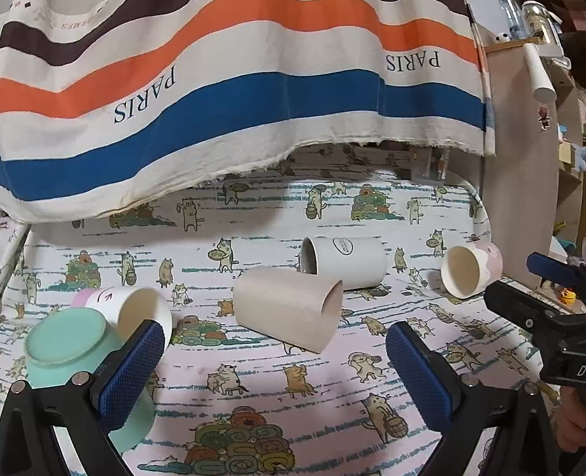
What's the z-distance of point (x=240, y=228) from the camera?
0.394 m
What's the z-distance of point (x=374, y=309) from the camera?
0.327 m
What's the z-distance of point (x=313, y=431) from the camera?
0.156 m
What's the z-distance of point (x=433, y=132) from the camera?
0.389 m
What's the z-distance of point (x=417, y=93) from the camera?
0.395 m
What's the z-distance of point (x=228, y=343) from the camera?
0.259 m
